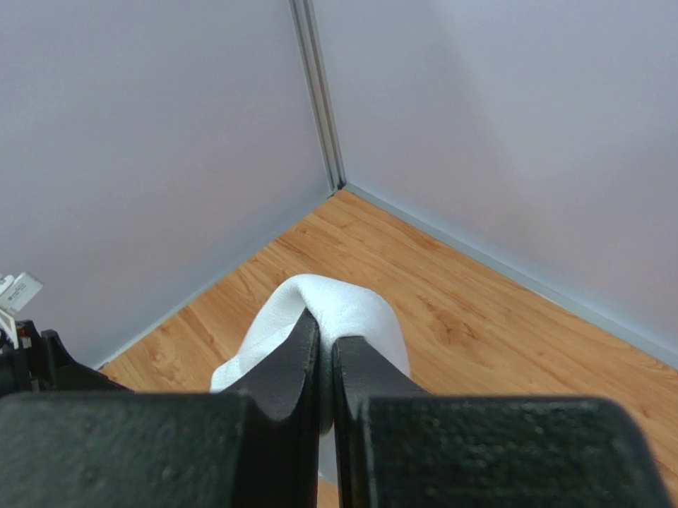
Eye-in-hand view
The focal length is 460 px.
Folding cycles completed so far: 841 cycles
Report the depth value at the white cloth at [330, 307]. (in m) A rough figure will do.

0.13

How much distance separates the camera from the spot at [674, 447] (m)? A rough figure will do.

0.60

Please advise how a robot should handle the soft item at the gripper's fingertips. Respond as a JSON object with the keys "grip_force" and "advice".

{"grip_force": "gentle but secure", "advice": "Keep the fabric pinched between the fingertips, move slowly, and lower it fully before opening the jaws."}

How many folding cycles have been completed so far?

841 cycles

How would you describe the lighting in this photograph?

The scene is lit by soft, fairly even light, with the gripper appearing dark against the brighter background.

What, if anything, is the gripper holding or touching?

A white cloth

